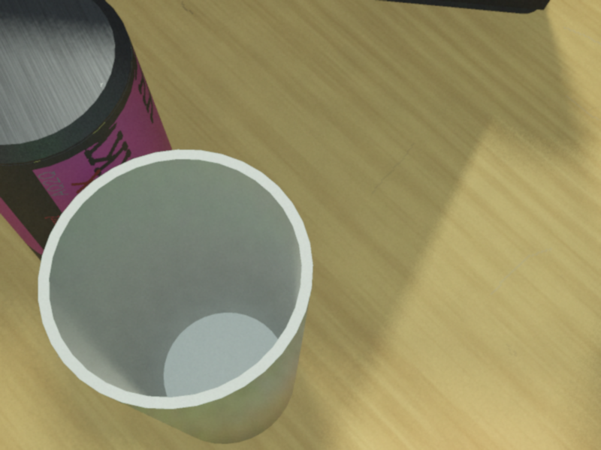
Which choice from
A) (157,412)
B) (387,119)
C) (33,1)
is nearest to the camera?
(157,412)

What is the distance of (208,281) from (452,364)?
0.324ft

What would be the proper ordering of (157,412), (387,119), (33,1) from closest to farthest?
1. (157,412)
2. (33,1)
3. (387,119)

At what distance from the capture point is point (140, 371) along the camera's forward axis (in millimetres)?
329

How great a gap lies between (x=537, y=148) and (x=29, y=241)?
0.209 metres

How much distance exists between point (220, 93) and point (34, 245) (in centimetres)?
11.7

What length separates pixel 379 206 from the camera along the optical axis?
38.7 cm

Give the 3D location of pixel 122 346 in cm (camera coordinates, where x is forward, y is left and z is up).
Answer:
(31.5, 6.0, -4.1)

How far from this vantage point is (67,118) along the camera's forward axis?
269 millimetres

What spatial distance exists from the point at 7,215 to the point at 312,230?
0.125m

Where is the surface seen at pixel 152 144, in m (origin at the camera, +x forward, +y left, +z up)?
(0.313, 0.049, 0.027)

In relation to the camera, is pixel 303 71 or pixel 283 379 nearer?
pixel 283 379

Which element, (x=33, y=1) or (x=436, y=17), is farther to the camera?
(x=436, y=17)

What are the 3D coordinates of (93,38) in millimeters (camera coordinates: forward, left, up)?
(280, 62, 56)

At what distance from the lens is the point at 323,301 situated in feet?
1.219

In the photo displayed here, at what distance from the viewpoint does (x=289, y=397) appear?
0.347 m

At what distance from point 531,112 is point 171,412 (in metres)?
0.222

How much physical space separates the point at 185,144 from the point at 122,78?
0.416 ft

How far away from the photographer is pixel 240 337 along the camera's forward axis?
36.3 cm

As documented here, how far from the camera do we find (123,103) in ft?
0.915

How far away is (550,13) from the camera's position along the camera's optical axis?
0.420 m

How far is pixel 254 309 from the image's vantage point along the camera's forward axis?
14.08 inches
